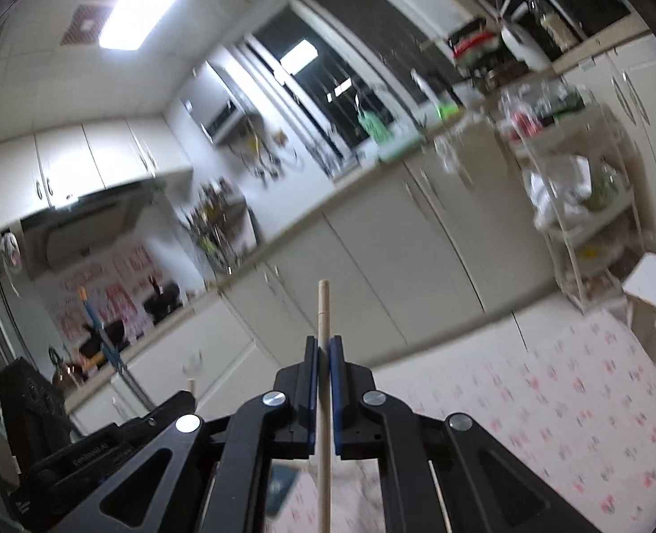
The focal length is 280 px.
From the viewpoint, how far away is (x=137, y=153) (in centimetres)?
144.9

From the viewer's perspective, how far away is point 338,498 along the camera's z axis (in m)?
0.26

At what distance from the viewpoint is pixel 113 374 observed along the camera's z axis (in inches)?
30.24

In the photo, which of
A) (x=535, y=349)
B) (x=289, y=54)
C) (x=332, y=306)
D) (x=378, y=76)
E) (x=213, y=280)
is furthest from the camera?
(x=213, y=280)

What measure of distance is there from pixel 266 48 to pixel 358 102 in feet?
2.75

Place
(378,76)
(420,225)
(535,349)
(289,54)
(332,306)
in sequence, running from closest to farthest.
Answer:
(535,349) → (420,225) → (332,306) → (378,76) → (289,54)

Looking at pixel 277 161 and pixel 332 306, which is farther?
pixel 277 161

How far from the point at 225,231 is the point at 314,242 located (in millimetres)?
924

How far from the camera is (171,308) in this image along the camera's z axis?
4.465 ft

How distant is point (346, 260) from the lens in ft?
3.63

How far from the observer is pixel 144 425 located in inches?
5.03

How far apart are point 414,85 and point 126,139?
192.1cm

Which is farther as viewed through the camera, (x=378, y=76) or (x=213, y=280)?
(x=213, y=280)

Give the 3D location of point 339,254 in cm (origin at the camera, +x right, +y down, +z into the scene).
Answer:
(4.5, -4.9, 110.9)

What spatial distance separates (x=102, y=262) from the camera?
53.15 inches

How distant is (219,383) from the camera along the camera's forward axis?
115.3 cm

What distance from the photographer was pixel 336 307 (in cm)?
121.0

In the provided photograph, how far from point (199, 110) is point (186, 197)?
73.8 centimetres

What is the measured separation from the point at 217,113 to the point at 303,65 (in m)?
0.64

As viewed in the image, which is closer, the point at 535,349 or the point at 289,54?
the point at 535,349

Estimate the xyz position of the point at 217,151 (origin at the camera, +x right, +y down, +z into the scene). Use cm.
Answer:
(-77.9, -82.5, 171.8)

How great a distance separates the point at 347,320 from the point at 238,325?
0.62 m

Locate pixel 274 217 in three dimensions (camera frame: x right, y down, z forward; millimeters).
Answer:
(-349, -323, 1761)
